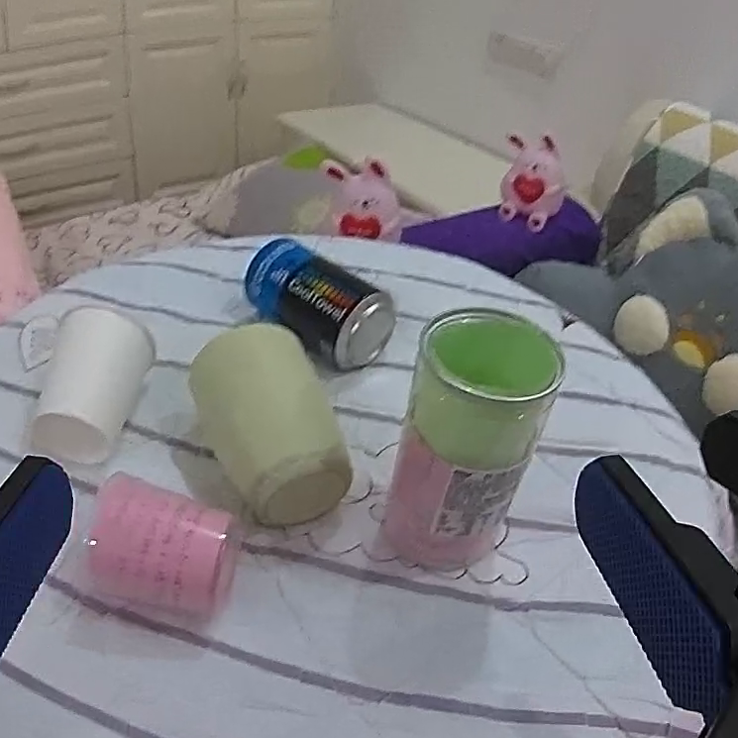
Query: Using a depth slice that isolates whichever of the small pink cup at (x=160, y=541) and the grey plush bear is nearer, would the slice contain the grey plush bear?
Result: no
Query: If an editor dragged the two together until they overlapped, respecting occlusion by depth, which of the grey plush bear or the white paper cup at (x=91, y=382) would stay fully visible?
Result: the white paper cup
Query: Starting at the grey plush bear in the picture, which horizontal direction leads away from the pale green cup at (x=269, y=437), left or right?
Result: right
Query: If you crop this photo from the bottom edge upward, is the white paper cup at (x=91, y=382) the last of the two to be cut away, compared with the small pink cup at (x=160, y=541)?
Result: yes
Query: To find the pale green cup at (x=269, y=437) in the image after spotting the white paper cup at (x=91, y=382), should I look left or right?
Result: right
Query: Reading this image like a line of Arabic text, which would you reach first, the grey plush bear or the white paper cup at (x=91, y=382)?
Result: the grey plush bear
